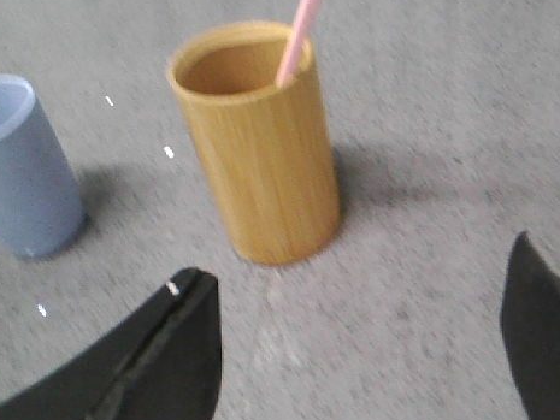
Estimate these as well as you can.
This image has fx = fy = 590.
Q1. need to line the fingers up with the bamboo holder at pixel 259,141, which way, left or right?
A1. left

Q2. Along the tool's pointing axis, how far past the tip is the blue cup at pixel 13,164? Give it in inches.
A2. 9.2 in

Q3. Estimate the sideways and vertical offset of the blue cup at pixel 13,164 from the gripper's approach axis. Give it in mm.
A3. left 205 mm, down 67 mm

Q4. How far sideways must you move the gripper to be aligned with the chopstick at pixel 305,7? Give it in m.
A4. left 0.023 m

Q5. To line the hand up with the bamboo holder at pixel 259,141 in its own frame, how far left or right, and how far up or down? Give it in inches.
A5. left 2.0 in, down 1.5 in

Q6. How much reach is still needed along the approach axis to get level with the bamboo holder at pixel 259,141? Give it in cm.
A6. 19.9 cm

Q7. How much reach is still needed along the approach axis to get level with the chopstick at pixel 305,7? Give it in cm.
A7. 18.2 cm

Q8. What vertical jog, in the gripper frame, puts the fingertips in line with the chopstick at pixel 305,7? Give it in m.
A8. up 0.033 m

